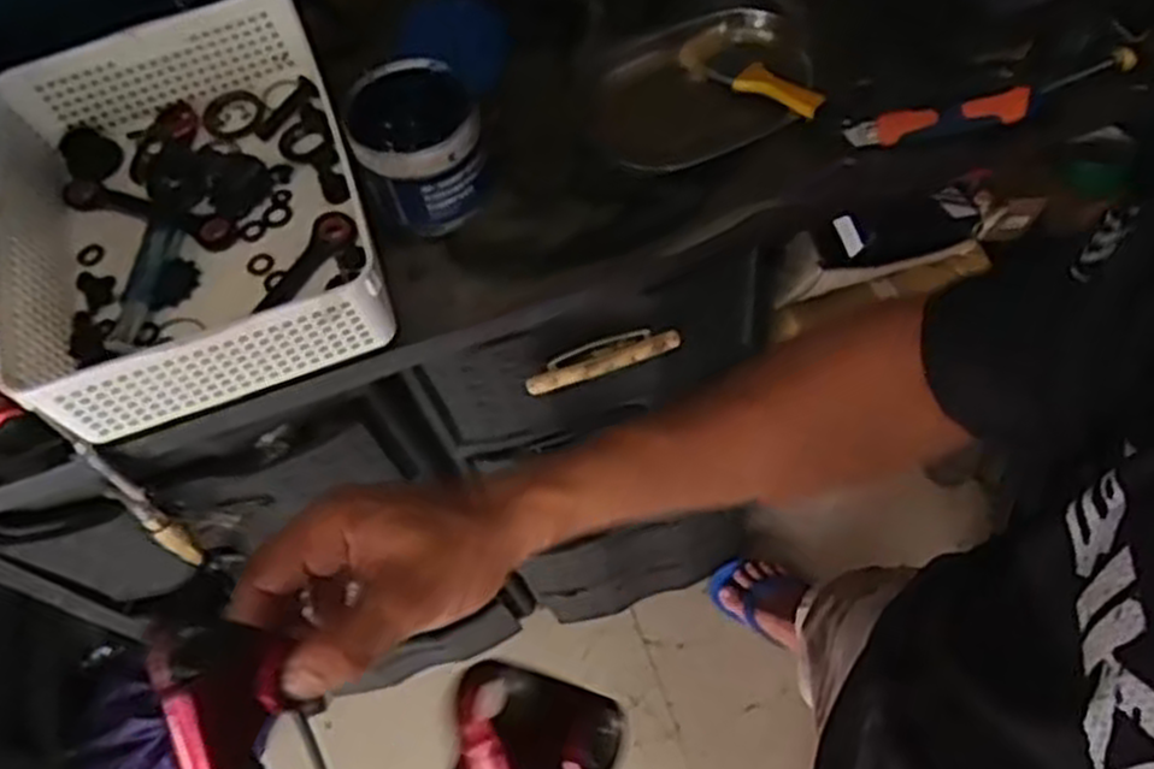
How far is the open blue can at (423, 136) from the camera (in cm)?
75.5
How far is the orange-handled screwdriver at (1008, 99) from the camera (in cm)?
80.0
